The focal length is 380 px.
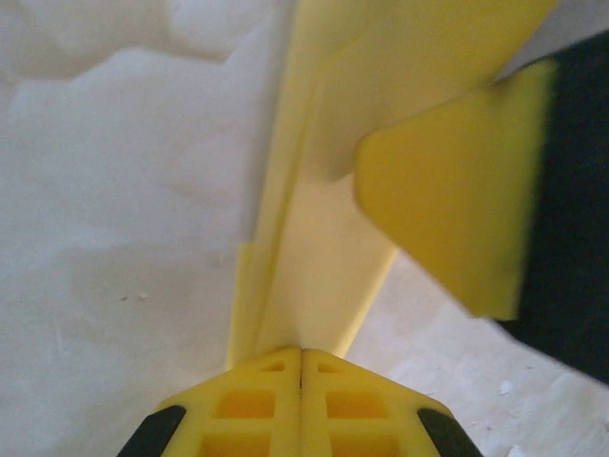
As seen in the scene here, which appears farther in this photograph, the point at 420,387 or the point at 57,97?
the point at 420,387

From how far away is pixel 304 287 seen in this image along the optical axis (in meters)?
0.09

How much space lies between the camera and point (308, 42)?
0.256 feet

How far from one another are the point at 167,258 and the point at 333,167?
4.1 cm

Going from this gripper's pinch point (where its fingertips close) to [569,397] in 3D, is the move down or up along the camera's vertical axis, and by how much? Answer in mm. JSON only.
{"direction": "down", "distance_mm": 45}

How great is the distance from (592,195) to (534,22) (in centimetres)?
9.6

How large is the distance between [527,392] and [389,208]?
0.458 feet

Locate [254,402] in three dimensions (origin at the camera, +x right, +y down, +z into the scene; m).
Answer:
(-0.008, 0.033, 0.072)

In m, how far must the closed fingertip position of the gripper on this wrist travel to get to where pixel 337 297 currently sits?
0.02

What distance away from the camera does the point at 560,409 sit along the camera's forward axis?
0.577ft

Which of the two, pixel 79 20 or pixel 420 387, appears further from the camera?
pixel 420 387

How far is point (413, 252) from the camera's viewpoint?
2.51 inches

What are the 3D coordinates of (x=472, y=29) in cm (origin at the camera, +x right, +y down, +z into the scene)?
(4.6, -5.3, 9.8)

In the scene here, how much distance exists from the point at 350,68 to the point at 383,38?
0.036 ft

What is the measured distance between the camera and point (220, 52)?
2.80 inches

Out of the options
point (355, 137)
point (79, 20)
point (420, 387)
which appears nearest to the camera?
point (79, 20)

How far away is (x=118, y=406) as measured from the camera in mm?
77

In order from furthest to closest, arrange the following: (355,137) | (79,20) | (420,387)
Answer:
(420,387), (355,137), (79,20)

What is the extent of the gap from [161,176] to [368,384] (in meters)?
0.06

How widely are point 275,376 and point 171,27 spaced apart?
6.9 centimetres

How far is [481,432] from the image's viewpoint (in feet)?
0.48

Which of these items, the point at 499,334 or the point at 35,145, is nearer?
the point at 35,145

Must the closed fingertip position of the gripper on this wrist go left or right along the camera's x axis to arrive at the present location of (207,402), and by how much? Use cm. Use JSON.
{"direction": "left", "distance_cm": 1.7}

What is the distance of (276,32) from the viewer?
7.5cm

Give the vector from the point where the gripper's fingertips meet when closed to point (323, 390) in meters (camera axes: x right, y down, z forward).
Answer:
(0.004, -0.005, -0.024)

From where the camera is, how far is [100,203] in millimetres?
67

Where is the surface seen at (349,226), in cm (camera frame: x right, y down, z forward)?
(1.2, -0.1, 9.1)
